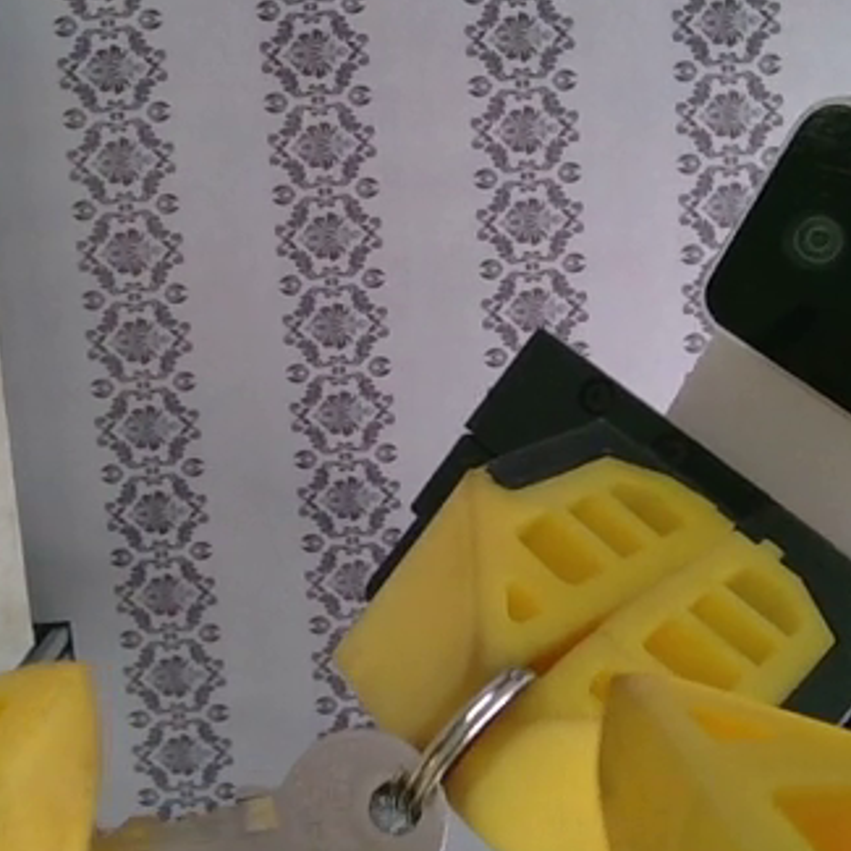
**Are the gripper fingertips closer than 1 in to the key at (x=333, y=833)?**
yes

